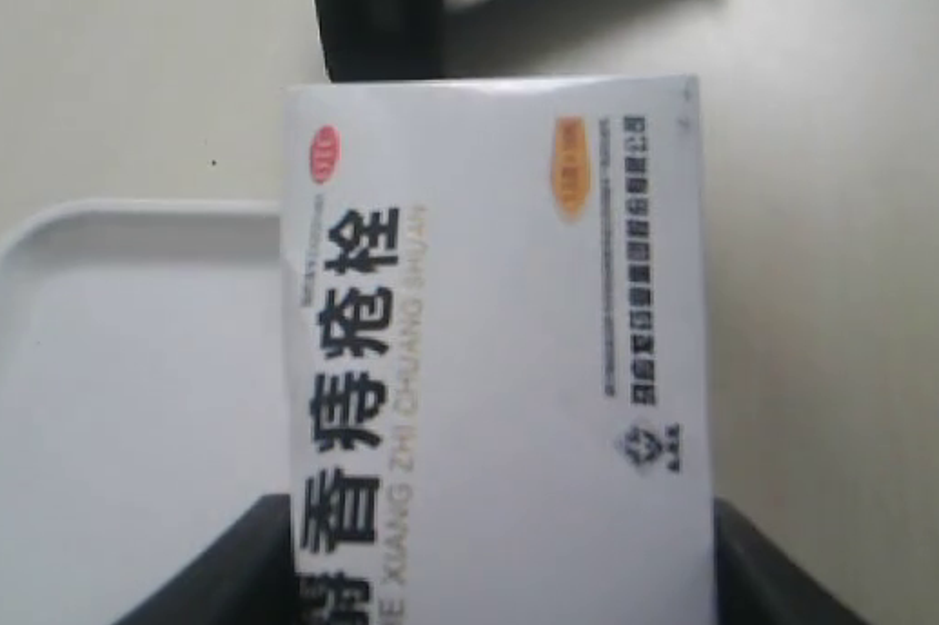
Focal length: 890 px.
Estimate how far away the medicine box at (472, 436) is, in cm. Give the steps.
True span ≈ 5.1 cm
Edge pixels: (291, 436), (709, 436)
Apparent span = 709 − 291 = 418 px
Distance from the camera = focal length × true span ÷ apparent span = 890 × 5.1 ÷ 418 = 10.9 cm
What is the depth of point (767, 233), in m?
0.27
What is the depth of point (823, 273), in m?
0.26
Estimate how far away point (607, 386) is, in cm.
10.9
